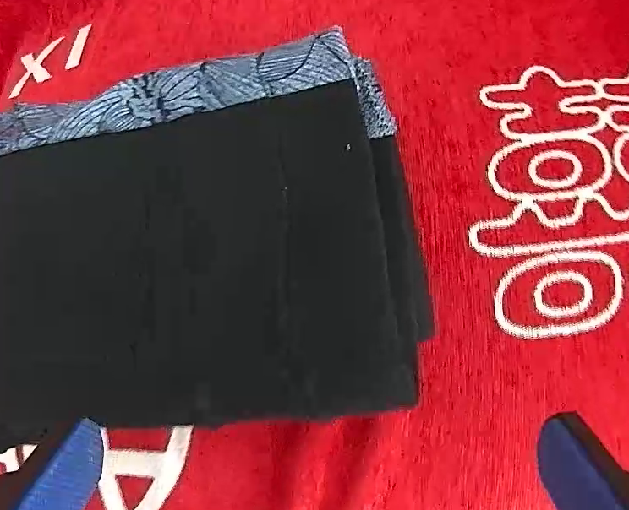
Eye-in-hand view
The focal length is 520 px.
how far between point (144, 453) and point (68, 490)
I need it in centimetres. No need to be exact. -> 24 cm
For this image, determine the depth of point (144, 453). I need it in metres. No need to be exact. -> 0.31 m
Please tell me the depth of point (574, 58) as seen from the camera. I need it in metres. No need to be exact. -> 0.31 m
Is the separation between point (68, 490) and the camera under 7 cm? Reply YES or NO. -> NO
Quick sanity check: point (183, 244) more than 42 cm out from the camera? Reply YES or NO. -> NO
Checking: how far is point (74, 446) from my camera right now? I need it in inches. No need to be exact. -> 4 in
